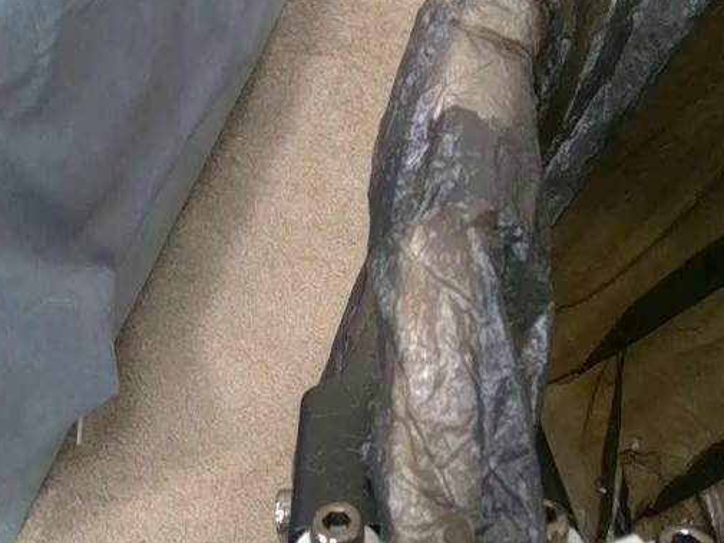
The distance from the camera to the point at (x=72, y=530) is 566 mm.
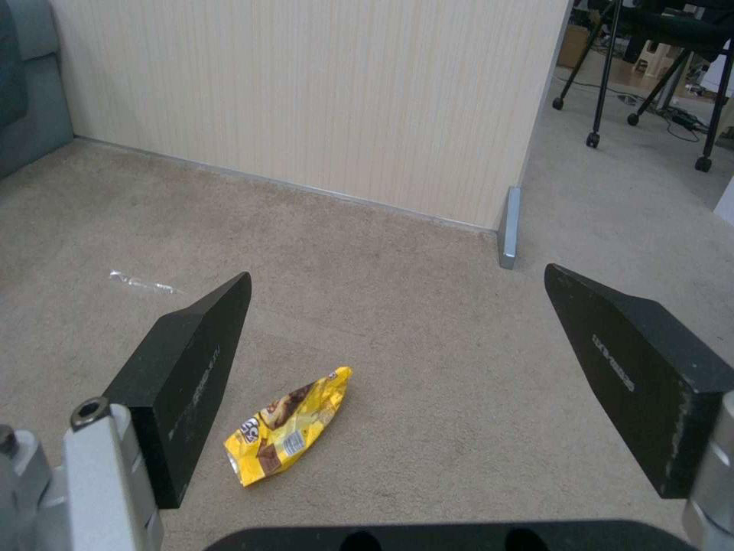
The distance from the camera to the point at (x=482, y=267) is 937 mm.
